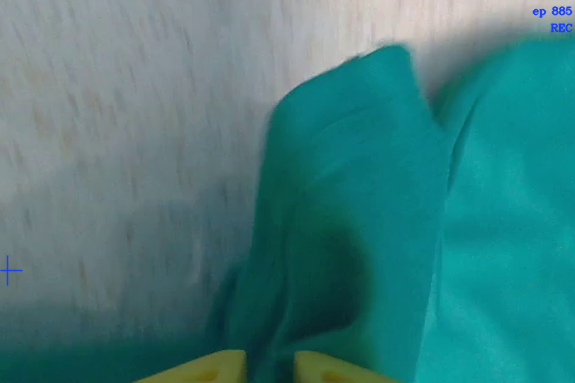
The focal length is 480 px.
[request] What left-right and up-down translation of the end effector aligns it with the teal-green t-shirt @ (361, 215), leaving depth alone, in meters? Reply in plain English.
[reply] 0.02 meters right and 0.02 meters up to line up with the teal-green t-shirt @ (361, 215).
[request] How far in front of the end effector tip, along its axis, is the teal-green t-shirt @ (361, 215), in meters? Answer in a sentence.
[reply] I'd say 0.03 meters.
